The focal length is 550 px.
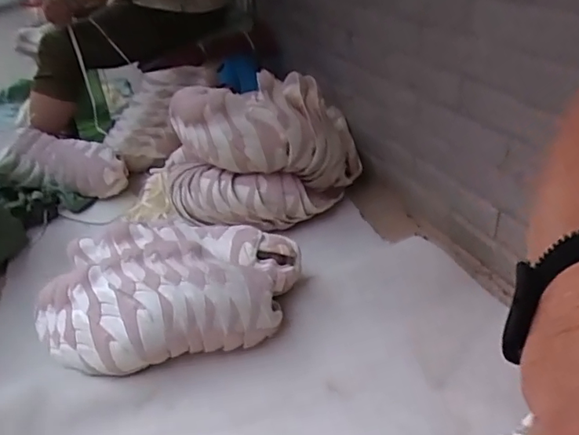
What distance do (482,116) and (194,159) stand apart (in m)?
0.755

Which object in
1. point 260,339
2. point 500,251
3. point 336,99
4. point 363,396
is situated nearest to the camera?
point 363,396

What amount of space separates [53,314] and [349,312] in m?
0.504

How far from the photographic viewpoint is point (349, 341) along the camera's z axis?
2.994 ft

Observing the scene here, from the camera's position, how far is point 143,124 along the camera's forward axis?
154.4cm

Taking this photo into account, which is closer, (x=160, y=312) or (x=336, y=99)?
(x=160, y=312)

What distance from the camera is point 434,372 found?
874mm

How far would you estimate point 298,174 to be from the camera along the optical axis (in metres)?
1.201

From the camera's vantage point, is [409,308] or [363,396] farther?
[409,308]

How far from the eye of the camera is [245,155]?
1.167 m

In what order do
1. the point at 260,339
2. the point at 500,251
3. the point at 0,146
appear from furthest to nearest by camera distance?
the point at 0,146 > the point at 500,251 > the point at 260,339

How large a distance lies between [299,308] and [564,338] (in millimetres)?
798

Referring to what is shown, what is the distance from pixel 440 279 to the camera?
1009mm

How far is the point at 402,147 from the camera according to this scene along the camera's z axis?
3.694 ft

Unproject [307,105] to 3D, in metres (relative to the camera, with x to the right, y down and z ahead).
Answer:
(0.037, -0.233, 1.135)

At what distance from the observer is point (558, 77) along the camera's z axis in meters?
0.814

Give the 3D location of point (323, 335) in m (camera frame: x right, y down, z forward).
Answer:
(0.057, 0.199, 0.918)

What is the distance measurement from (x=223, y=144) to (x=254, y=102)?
0.115 m

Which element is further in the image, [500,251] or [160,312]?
[500,251]

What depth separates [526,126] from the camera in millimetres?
856

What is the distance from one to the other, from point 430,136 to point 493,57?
0.665 feet

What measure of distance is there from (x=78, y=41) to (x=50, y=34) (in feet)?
0.283

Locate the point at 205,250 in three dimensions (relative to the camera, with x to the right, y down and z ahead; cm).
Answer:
(-14.4, 5.8, 94.2)
